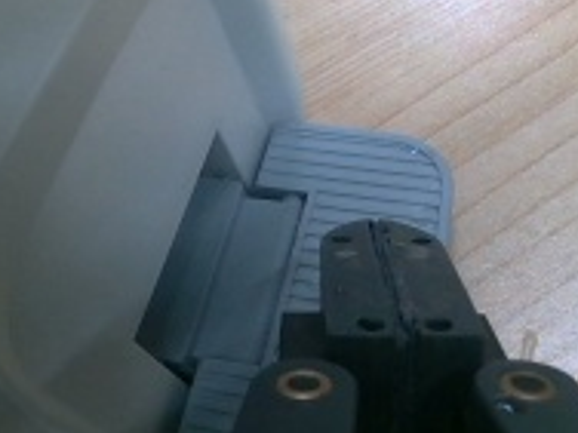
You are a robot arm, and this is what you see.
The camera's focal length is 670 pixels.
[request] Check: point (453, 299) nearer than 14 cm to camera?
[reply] Yes
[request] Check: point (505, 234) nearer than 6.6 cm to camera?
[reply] No
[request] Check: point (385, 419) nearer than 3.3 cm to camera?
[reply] No
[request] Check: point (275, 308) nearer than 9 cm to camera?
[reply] No
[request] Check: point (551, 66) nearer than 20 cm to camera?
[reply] Yes
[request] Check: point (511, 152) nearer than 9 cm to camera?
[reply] No
